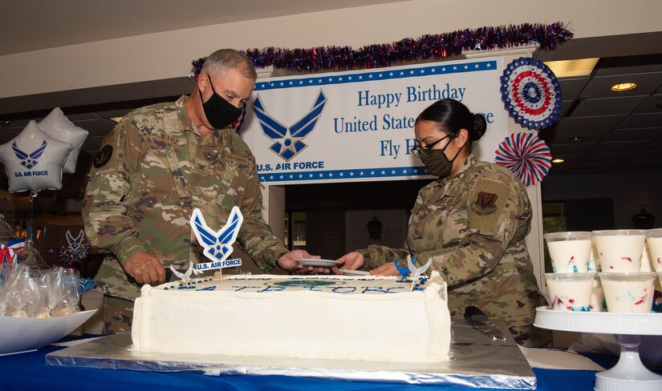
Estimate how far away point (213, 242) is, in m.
1.442
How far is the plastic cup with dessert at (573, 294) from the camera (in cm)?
102.0
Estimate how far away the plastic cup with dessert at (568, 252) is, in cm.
104.0
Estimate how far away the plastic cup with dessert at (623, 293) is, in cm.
96.5
